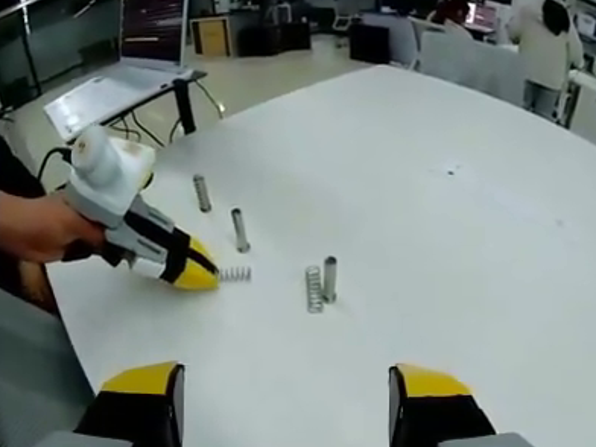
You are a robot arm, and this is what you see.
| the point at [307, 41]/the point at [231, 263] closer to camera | the point at [231, 263] |
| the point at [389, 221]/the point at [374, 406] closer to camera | the point at [374, 406] |
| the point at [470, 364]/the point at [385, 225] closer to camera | the point at [470, 364] |
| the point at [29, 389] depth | 18.8 cm |
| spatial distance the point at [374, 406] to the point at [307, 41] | 533.6 cm |
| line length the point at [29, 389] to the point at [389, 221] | 46.1 cm |
